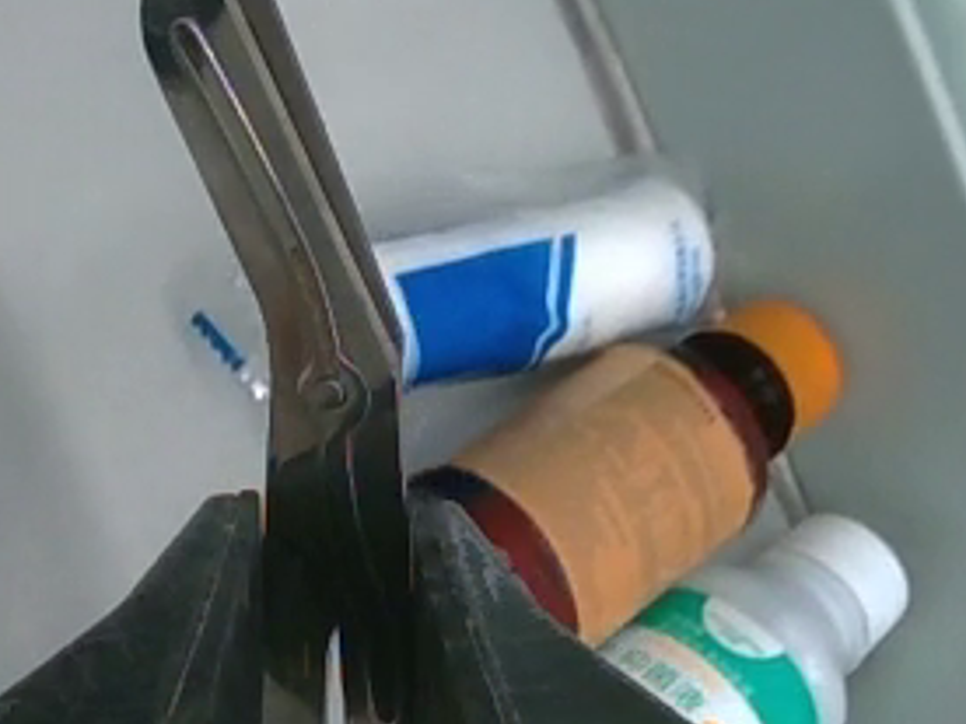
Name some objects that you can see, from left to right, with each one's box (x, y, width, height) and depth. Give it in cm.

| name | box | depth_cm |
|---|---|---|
| blue and white tube | [189, 175, 525, 224] | 24.9 |
| brown glass bottle | [416, 301, 424, 343] | 24.5 |

